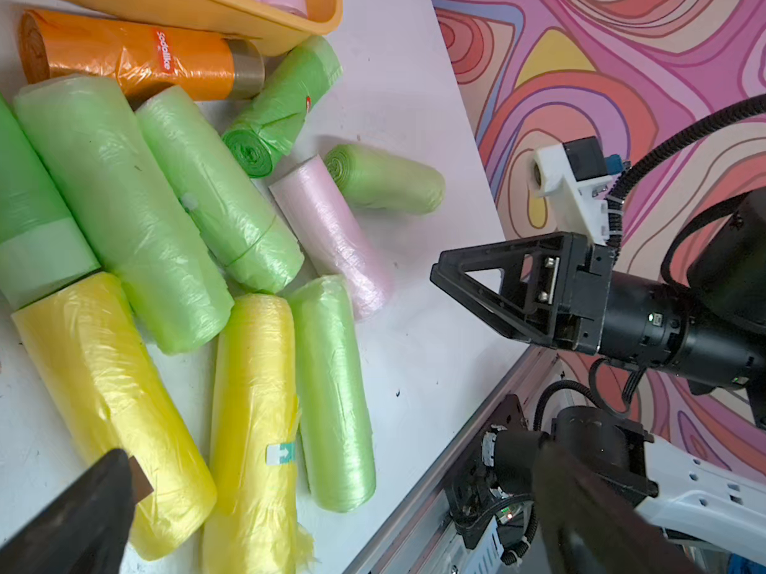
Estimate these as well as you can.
Q1. If a tracker's offset is estimated x minus true x (rightward positive), and it put the estimate on the pink roll at pixel (308, 196) when the truth was the yellow roll at pixel (80, 338), is the offset positive or negative?
A1. positive

Q2. Rotate the picture 90 degrees clockwise: which edge, bottom or top, is the pale green roll at pixel (76, 116) now closer to?
A2. top

Q3. Of the pale green roll at pixel (76, 116) or the pink roll at pixel (308, 196), which one would someone be wrong to call the one on the left in this photo?
A3. the pink roll

Q4. Which of the yellow roll at pixel (80, 338) or the pink roll at pixel (308, 196) would a wiper moving downward from the image's top border reach sooner?
A4. the pink roll

